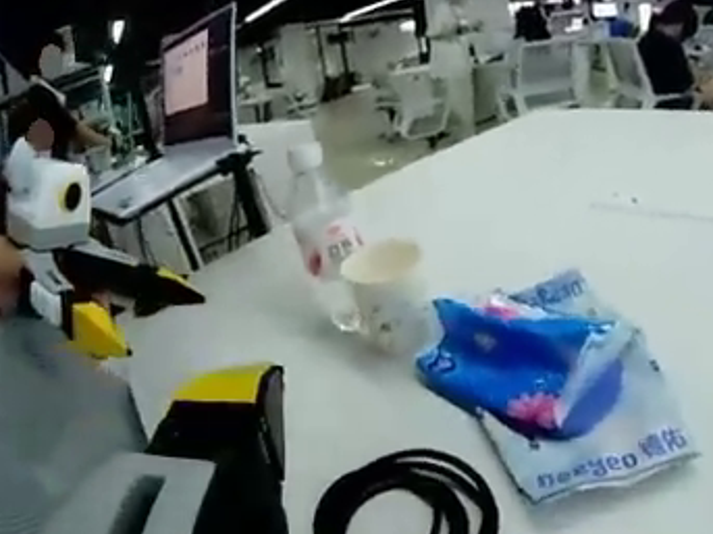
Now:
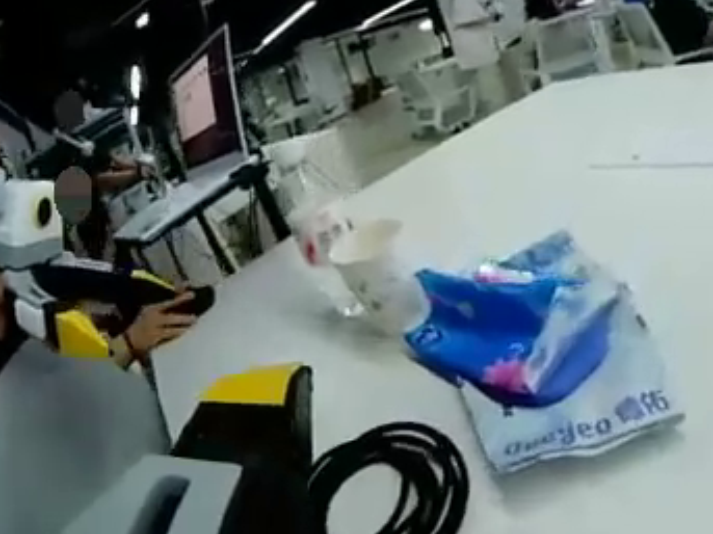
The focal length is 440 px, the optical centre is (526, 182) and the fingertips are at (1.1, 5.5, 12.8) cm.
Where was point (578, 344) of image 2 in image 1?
[599, 383]
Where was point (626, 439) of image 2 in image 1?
[652, 472]
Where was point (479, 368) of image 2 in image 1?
[502, 401]
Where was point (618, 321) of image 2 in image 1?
[630, 362]
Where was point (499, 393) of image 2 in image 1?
[526, 427]
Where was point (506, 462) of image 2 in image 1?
[542, 493]
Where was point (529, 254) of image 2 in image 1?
[539, 290]
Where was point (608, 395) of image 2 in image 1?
[631, 432]
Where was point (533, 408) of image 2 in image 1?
[558, 441]
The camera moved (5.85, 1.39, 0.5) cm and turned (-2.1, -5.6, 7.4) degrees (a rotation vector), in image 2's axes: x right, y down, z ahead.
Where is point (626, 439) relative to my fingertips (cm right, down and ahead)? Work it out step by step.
Match in image 1: (652, 472)
Lens distortion: too large to triangulate
Estimated depth ≈ 18.5 cm
Right of the camera ≈ 4.9 cm
Down from the camera ≈ 12.6 cm
Offset = (right, down, depth) - fingertips = (4.9, 12.6, 18.5) - (1.1, 5.5, 12.8) = (3.8, 7.1, 5.7) cm
Between the fingers? no
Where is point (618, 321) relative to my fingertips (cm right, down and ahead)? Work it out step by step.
Match in image 1: (630, 362)
Lens distortion: too large to triangulate
Estimated depth ≈ 27.5 cm
Right of the camera ≈ 6.0 cm
Down from the camera ≈ 9.1 cm
Offset = (right, down, depth) - fingertips = (6.0, 9.1, 27.5) - (1.1, 5.5, 12.8) = (4.9, 3.6, 14.7) cm
Between the fingers? no
